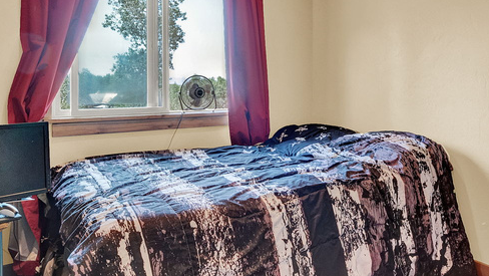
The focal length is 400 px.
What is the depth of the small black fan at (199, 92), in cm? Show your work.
Edges: (178, 93), (215, 93)
True size ≈ 27.8 cm
Apparent size = 215 - 178 = 37 px
Depth = focal length · true size / apparent size = 400 · 27.8 / 37 = 300.5 cm
